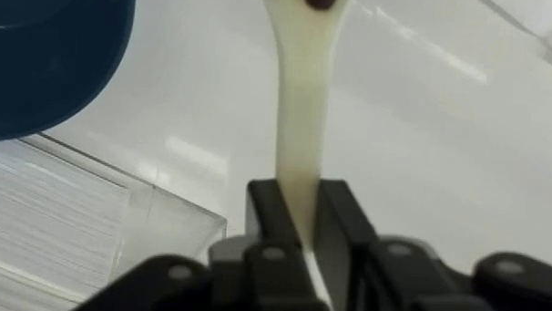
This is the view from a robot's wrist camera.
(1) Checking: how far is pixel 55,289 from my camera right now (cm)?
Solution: 33.1
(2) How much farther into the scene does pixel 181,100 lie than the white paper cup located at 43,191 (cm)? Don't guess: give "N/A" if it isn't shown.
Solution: N/A
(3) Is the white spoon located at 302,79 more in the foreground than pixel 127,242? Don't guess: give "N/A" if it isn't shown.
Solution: Yes
